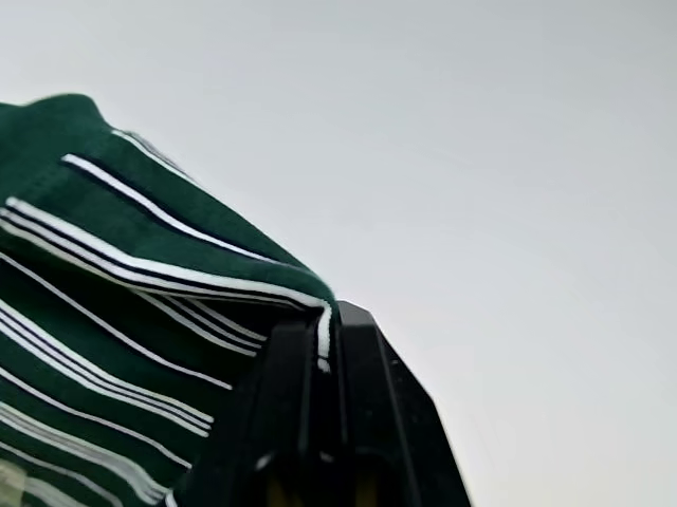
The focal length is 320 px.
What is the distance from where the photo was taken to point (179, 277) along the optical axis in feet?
0.274

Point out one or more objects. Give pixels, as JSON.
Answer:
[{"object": "T-shirt", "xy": [96, 318]}]

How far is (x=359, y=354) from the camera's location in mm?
66
